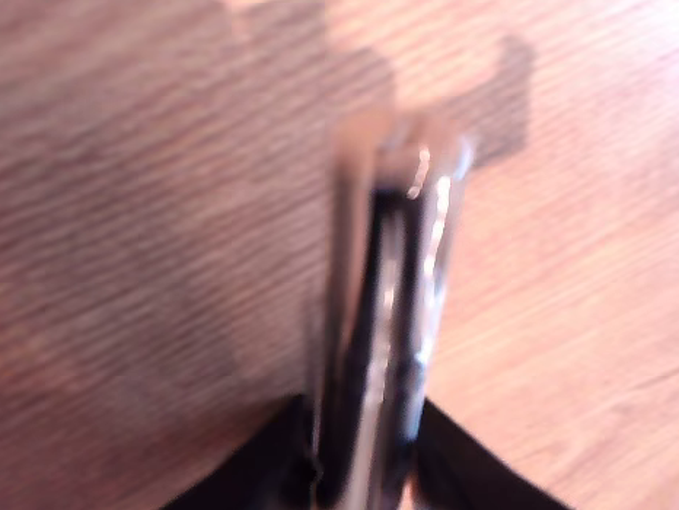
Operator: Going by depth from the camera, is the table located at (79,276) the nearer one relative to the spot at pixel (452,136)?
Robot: yes
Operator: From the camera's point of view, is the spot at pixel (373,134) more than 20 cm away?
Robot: no
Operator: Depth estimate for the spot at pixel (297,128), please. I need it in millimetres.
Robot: roughly 110 mm
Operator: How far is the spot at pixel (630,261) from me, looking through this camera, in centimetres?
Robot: roughly 17.0 cm
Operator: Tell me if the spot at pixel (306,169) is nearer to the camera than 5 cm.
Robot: no
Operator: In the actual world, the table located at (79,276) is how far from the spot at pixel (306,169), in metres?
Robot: roughly 0.041 m
